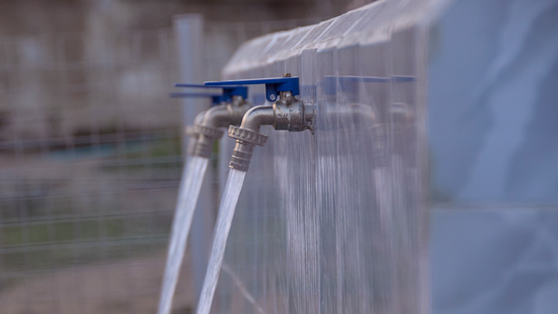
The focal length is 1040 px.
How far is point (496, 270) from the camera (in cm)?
80.4
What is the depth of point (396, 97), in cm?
83.0
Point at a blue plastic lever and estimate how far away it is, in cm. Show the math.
Location: (268, 83)
Edge pixels: (204, 83), (298, 86)
Size in pixels = √((298 − 204)² + (86 − 83)²) = 94 px
Real size ≈ 9.8 cm
Distance = focal length × real size / size in pixels = 1040 × 9.8 / 94 = 108.4 cm
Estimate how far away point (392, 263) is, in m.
0.845
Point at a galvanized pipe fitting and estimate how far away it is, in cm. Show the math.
Location: (268, 116)
Edge pixels: (228, 164), (303, 103)
Size in pixels = √((303 − 228)² + (164 − 103)²) = 97 px
Real size ≈ 10.0 cm
Distance = focal length × real size / size in pixels = 1040 × 10.0 / 97 = 107.2 cm
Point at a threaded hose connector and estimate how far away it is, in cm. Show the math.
Location: (244, 146)
Edge pixels: (237, 169), (249, 130)
Size in pixels = √((249 − 237)² + (169 − 130)²) = 41 px
Real size ≈ 4.3 cm
Distance = focal length × real size / size in pixels = 1040 × 4.3 / 41 = 109.1 cm
